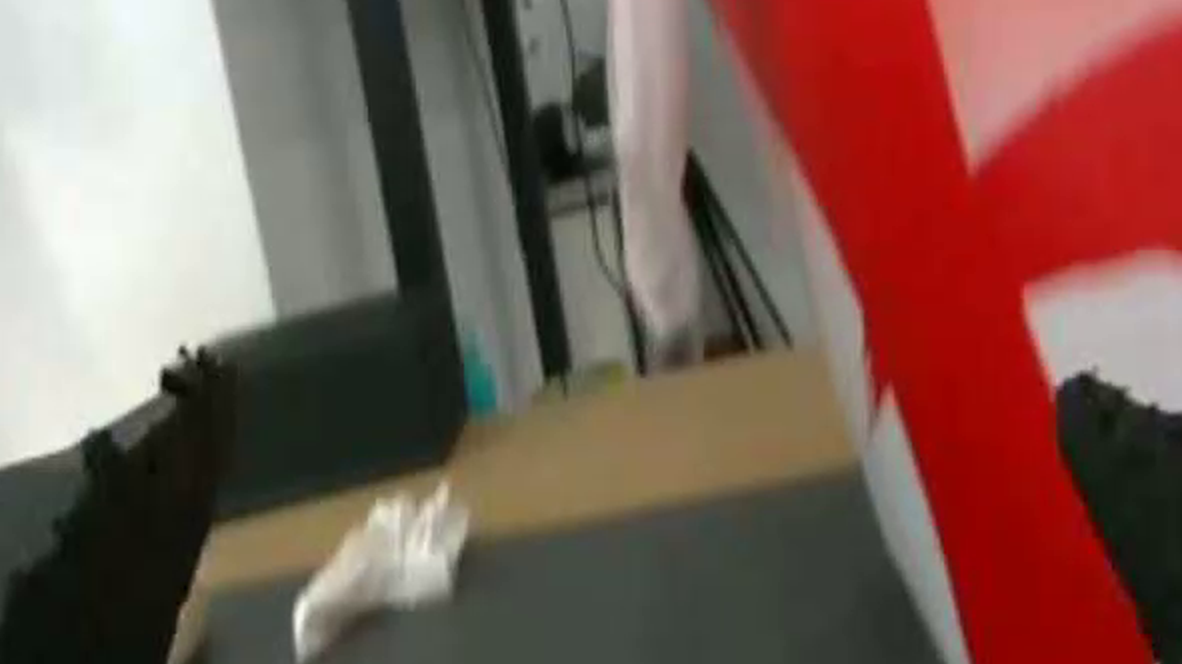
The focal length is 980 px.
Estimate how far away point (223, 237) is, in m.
0.869
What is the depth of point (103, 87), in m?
0.864
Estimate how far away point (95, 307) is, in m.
0.906
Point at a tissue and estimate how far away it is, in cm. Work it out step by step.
Position in the image: (385, 571)
Opposite edges: (295, 603), (469, 523)
Span in pixels = √((469 − 295)² + (603 − 523)²) = 192 px
Real span ≈ 9.7 cm
Depth = focal length × real span / span in pixels = 980 × 9.7 / 192 = 49.5 cm
